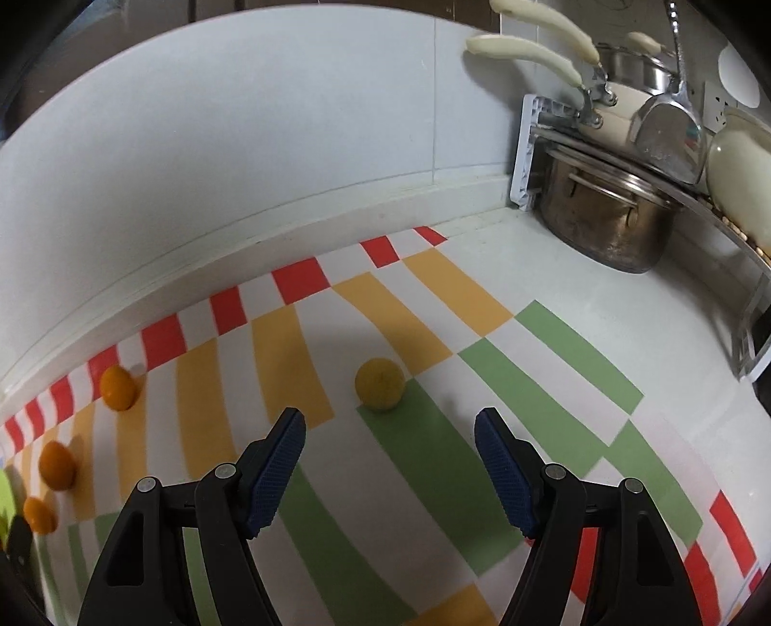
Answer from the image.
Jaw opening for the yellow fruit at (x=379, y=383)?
Around 2.8 centimeters
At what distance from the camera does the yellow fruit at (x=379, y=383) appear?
Around 15.6 centimeters
